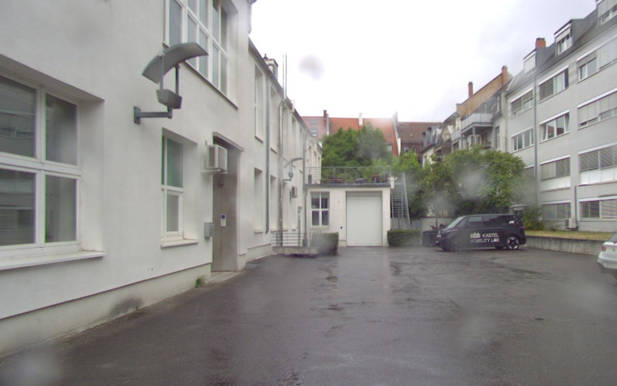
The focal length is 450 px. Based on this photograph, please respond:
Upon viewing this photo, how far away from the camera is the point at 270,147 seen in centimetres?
2051

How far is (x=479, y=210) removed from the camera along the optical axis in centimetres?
3409

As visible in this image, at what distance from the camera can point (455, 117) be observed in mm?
54266

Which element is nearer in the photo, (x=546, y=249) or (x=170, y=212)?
(x=170, y=212)

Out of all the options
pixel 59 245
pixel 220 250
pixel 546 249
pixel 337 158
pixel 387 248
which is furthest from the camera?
pixel 337 158

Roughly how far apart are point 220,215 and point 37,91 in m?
7.61

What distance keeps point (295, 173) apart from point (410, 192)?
53.7 feet

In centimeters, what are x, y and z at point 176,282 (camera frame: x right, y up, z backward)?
(-256, -170, -909)

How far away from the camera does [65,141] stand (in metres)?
6.86

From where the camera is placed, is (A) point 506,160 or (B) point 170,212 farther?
(A) point 506,160

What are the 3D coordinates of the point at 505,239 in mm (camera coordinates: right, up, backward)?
(10291, -2335, -22864)

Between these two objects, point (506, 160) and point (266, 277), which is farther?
point (506, 160)

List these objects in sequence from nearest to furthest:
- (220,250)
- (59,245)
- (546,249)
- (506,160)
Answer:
(59,245), (220,250), (546,249), (506,160)

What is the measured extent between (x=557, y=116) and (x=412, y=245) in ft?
49.0

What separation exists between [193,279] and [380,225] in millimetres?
21416

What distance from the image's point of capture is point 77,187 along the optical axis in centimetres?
671

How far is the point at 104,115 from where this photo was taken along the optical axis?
6766mm

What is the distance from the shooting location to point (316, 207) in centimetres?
3062

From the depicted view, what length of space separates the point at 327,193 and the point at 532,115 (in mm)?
18547

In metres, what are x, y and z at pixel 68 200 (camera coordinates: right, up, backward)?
(-3.41, -0.11, -6.82)

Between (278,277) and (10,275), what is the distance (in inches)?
306

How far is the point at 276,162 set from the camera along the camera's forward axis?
849 inches

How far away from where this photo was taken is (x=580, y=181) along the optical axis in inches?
1127
